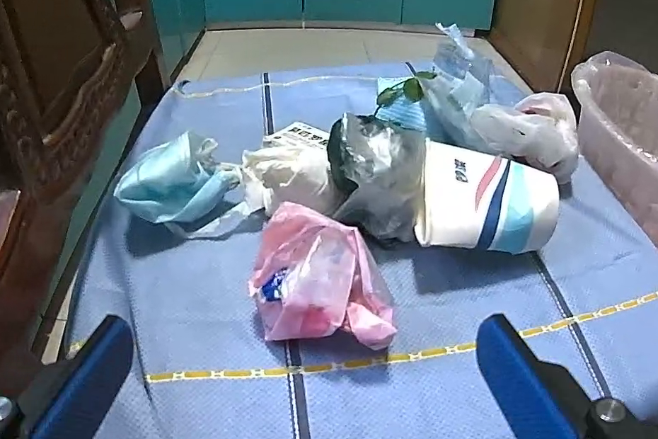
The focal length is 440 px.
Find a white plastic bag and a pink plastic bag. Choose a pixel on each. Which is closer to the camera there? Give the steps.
White plastic bag: pixel (526, 132), depth ~ 26.8 cm
Pink plastic bag: pixel (317, 284), depth ~ 19.3 cm
Compare the depths: 19.3 < 26.8
Closer: pink plastic bag
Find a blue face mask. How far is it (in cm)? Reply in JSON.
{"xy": [172, 182], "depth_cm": 27.0}
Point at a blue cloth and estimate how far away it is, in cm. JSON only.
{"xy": [391, 423], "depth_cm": 18.8}
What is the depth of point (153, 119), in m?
0.395
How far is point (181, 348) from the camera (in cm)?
22.3
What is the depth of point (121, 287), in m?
0.236
